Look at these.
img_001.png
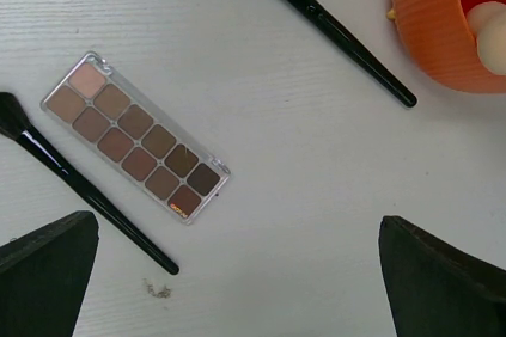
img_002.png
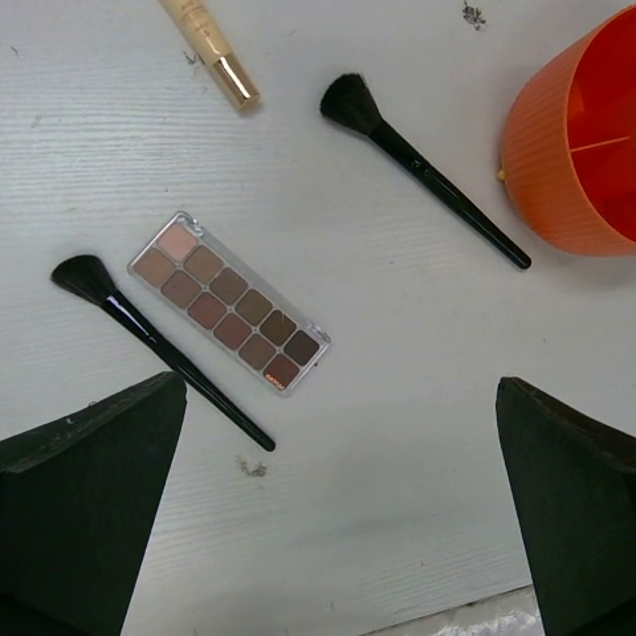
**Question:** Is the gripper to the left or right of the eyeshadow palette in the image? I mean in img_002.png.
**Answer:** right

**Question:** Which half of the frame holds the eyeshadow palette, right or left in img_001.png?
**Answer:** left

